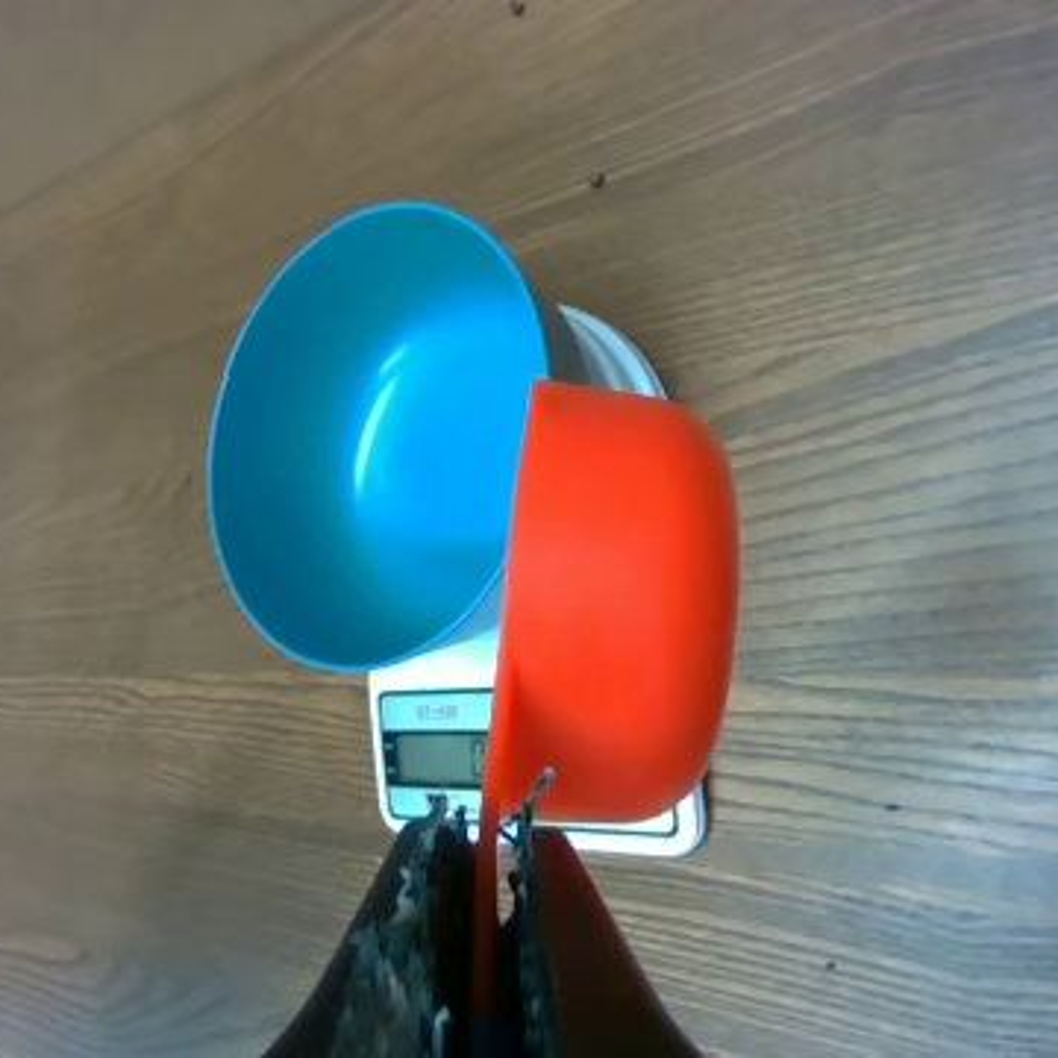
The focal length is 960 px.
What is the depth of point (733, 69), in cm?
38.4
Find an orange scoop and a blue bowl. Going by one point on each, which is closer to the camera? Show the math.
Orange scoop: at (627, 671), depth: about 10.0 cm
Blue bowl: at (398, 339), depth: about 40.4 cm
Compare the depths: 10.0 < 40.4
Answer: orange scoop
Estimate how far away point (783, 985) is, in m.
0.33
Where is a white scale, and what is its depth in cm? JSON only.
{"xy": [433, 692], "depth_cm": 40.4}
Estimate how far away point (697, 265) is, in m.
0.38
